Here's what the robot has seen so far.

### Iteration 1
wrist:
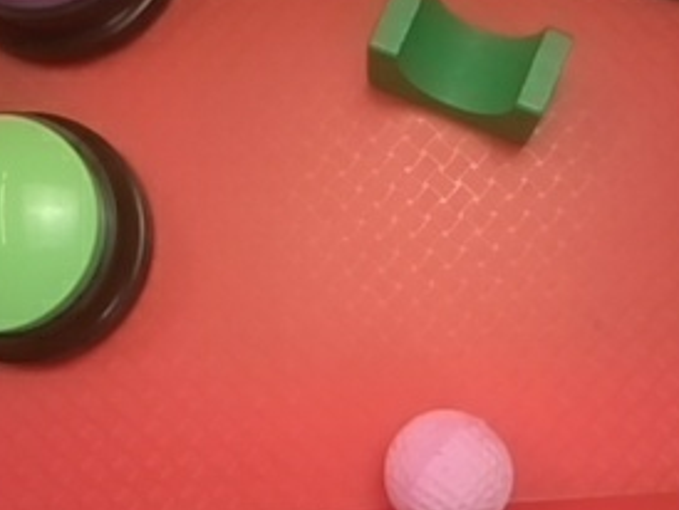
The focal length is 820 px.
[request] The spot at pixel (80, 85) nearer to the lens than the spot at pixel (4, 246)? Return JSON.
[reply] {"value": false}
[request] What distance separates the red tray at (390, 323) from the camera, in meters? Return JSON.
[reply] {"value_m": 0.292}
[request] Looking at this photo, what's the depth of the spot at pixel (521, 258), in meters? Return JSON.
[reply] {"value_m": 0.294}
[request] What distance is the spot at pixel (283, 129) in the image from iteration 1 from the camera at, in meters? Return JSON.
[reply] {"value_m": 0.308}

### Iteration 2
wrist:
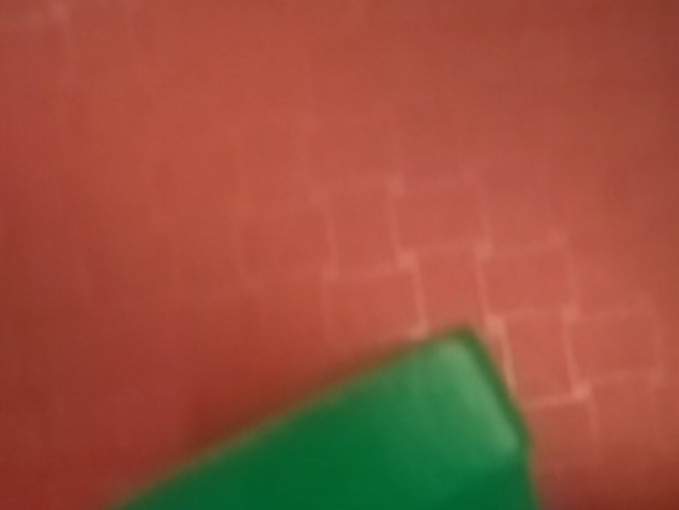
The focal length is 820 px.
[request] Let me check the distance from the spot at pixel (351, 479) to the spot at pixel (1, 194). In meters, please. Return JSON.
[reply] {"value_m": 0.052}
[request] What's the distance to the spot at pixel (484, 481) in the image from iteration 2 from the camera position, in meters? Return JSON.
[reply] {"value_m": 0.085}
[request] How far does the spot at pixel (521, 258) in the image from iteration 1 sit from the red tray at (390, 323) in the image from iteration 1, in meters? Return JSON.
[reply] {"value_m": 0.053}
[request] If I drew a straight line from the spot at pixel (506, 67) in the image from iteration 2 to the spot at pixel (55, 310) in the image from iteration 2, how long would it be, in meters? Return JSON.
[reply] {"value_m": 0.060}
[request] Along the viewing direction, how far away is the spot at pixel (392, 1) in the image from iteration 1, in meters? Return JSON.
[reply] {"value_m": 0.293}
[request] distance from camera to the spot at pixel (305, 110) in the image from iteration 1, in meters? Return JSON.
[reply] {"value_m": 0.309}
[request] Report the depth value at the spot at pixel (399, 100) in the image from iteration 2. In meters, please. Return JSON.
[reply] {"value_m": 0.099}
